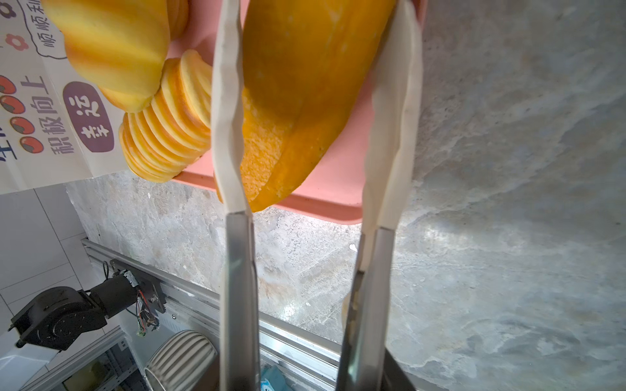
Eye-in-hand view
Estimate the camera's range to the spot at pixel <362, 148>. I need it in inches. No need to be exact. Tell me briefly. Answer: About 5 in.
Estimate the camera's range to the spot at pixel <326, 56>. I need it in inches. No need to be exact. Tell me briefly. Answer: About 3 in.
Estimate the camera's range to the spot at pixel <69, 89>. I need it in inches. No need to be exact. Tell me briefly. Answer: About 9 in.
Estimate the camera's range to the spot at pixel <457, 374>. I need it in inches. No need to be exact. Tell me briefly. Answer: About 6 in.
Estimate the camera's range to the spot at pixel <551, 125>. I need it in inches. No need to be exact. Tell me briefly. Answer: About 4 in.
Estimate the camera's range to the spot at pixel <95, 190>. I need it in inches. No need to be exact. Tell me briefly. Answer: About 17 in.
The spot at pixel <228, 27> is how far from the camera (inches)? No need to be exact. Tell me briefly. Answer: Estimated at 3 in.
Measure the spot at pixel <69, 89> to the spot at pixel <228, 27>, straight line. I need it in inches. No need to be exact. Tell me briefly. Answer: About 11 in.
